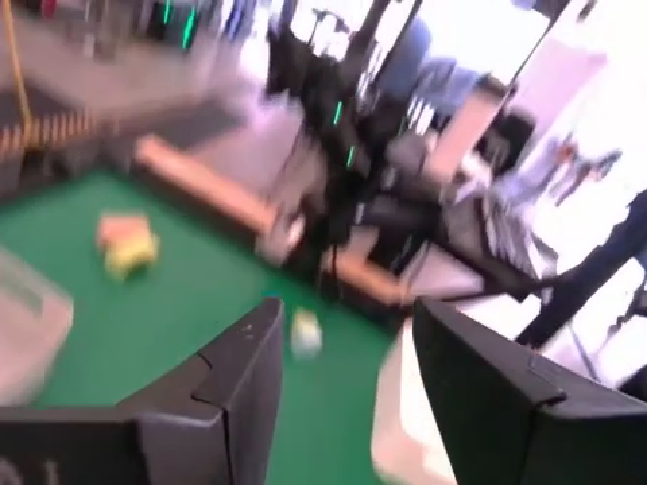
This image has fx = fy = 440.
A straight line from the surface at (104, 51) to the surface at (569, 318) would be 3951 mm long.
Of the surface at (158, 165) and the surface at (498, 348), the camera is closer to the surface at (498, 348).
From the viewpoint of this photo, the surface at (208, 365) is 69 mm away.
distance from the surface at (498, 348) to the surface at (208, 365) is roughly 49 mm
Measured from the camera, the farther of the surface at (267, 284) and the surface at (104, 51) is the surface at (104, 51).
